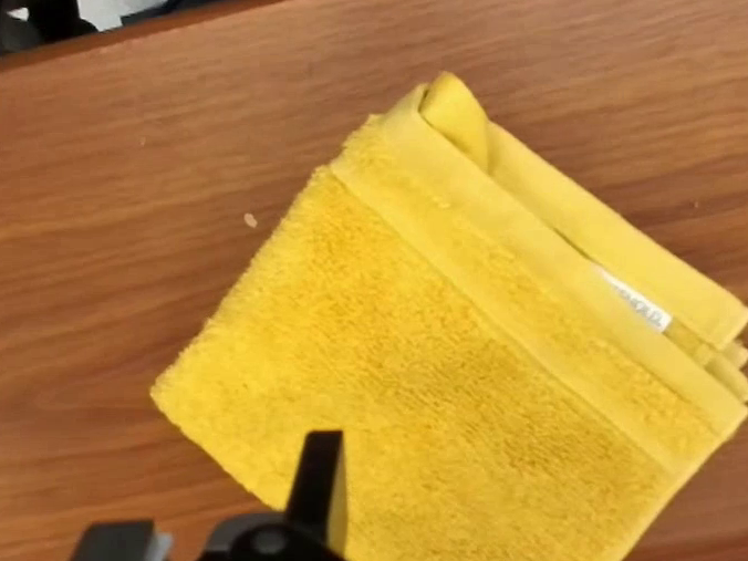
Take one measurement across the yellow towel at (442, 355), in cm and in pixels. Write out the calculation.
Real span ≈ 17.0 cm
Endpoints: (279, 226), (651, 519)
Span in the image = √((651 − 279)² + (519 − 226)²) = 474 px
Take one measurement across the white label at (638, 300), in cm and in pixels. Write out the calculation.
Real span ≈ 2.9 cm
Endpoints: (607, 271), (666, 326)
Span in the image = √((666 − 607)² + (326 − 271)²) = 81 px
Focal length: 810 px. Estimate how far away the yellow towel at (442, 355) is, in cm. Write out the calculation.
Depth = focal length × real span / span in the image = 810 × 17.0 / 474 = 29.1 cm
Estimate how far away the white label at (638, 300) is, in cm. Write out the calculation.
Depth = focal length × real span / span in the image = 810 × 2.9 / 81 = 29.0 cm
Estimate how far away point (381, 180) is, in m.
0.27
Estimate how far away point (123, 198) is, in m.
0.32
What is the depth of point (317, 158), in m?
0.31
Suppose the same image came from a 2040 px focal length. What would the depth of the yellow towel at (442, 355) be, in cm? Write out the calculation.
Depth = focal length × real span / span in the image = 2040 × 17.0 / 474 = 73.2 cm
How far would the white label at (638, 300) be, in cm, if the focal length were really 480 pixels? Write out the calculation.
Depth = focal length × real span / span in the image = 480 × 2.9 / 81 = 17.2 cm
